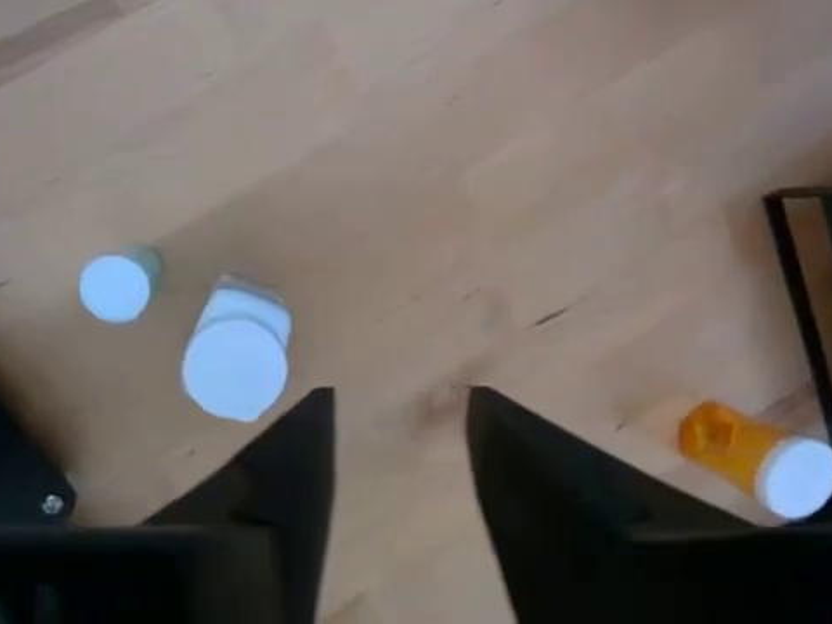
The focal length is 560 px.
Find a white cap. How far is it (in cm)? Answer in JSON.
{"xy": [798, 474], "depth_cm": 29.6}
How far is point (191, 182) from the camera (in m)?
0.274
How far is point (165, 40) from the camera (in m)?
0.259
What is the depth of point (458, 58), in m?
0.284
